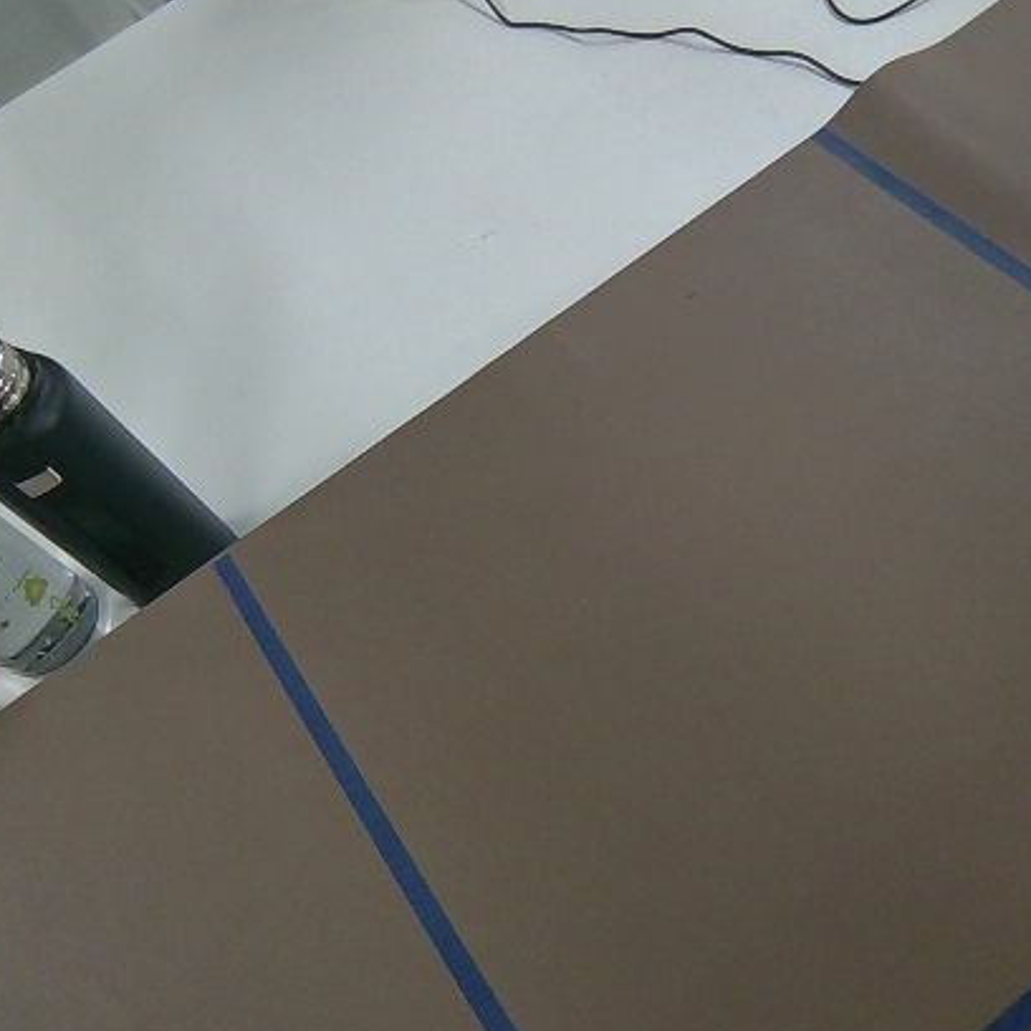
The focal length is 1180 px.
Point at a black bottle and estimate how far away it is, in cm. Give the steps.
Location: (13, 418)
Edge pixels: (3, 502), (98, 404)
Apparent size = √((98 - 3)² + (502 - 404)²) = 136 px
True size ≈ 6.5 cm
Depth = focal length · true size / apparent size = 1180 · 6.5 / 136 = 56.4 cm
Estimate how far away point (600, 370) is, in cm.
61.0
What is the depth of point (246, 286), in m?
0.861
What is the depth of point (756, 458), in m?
0.561
